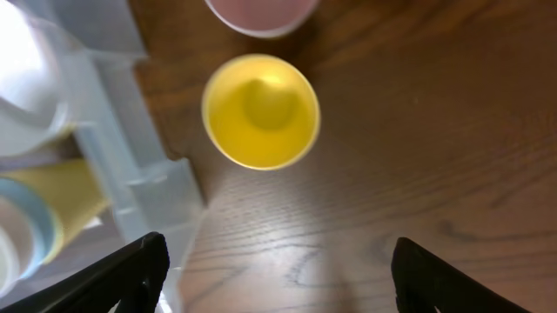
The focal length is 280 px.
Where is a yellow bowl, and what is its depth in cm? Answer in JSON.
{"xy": [262, 116], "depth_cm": 26.3}
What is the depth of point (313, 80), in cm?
25.9
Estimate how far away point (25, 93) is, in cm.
25.9
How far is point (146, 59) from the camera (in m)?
0.263
